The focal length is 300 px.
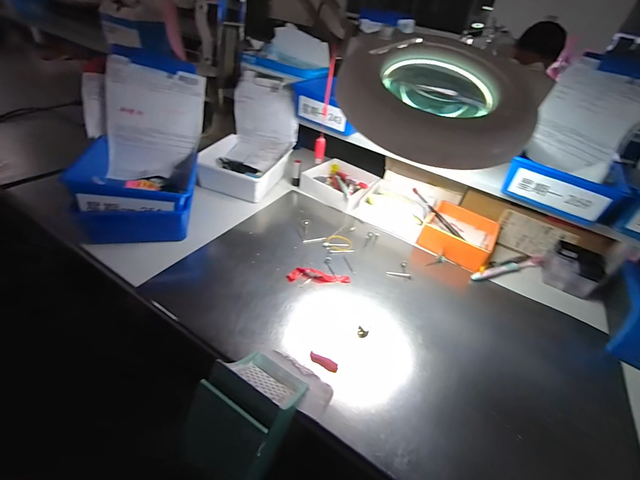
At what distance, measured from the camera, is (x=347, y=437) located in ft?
1.03

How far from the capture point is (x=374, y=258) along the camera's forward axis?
1.729ft

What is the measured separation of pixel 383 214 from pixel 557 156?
31.4 centimetres

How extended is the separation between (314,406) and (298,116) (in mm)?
542

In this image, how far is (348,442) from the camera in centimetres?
31.0

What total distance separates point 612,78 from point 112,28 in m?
1.30

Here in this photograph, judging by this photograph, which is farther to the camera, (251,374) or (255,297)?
(255,297)

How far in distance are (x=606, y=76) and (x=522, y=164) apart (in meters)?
0.22

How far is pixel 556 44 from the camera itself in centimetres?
121.4

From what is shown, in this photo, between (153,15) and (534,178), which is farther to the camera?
(153,15)

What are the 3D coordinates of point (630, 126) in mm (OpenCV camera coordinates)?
(485, -177, 461)

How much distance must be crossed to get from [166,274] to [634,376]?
65.8cm

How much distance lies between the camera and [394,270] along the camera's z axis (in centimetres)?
50.6

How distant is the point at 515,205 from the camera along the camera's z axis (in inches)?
21.15

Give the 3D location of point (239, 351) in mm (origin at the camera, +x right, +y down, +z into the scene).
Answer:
(-96, 134, 366)

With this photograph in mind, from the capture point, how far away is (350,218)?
0.62m

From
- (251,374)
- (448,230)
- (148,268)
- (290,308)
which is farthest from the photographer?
(448,230)

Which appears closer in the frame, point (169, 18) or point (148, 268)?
point (148, 268)

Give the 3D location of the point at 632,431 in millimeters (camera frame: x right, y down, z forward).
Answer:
(372, 228, 359)

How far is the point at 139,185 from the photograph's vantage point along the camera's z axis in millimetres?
521

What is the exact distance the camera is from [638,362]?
404 mm

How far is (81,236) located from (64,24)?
4.678 feet

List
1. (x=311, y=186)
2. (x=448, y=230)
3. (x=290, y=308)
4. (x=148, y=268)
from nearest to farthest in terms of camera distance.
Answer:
1. (x=290, y=308)
2. (x=148, y=268)
3. (x=448, y=230)
4. (x=311, y=186)
